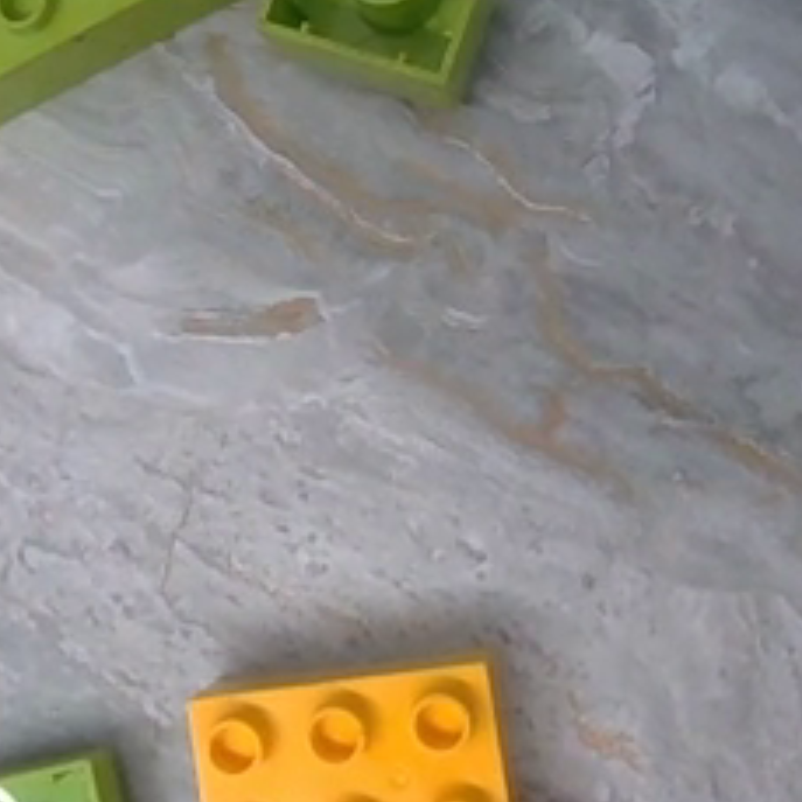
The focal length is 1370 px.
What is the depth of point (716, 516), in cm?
21.7
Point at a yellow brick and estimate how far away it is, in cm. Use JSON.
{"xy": [365, 779], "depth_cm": 20.8}
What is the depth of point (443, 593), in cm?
22.6
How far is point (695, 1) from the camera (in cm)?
22.0
